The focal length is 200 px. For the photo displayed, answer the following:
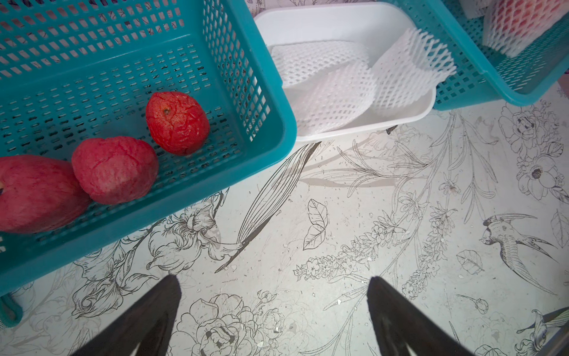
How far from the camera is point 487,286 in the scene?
0.302 m

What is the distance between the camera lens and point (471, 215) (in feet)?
1.043

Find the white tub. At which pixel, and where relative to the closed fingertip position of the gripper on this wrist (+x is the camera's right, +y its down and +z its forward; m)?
[338,22], offset (0.093, -0.259, 0.195)

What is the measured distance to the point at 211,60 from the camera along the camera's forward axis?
0.944 ft

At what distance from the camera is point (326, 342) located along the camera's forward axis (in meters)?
0.257

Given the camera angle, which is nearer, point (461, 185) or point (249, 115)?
point (249, 115)

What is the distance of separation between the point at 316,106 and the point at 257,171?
103 mm

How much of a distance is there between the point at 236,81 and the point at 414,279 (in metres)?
0.355

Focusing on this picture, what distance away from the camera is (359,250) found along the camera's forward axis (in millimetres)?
282

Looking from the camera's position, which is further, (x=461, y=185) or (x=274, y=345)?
(x=461, y=185)

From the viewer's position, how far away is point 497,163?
342 millimetres

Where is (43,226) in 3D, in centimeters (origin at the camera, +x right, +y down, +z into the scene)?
(-22.6, 4.8, 19.4)

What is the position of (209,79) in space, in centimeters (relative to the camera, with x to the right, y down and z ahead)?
(-9.5, -12.9, 28.8)

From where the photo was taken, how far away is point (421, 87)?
250 millimetres

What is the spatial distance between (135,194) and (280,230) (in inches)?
6.87

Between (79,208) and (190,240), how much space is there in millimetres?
119

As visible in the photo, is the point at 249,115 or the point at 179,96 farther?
the point at 249,115

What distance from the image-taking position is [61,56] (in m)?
0.245
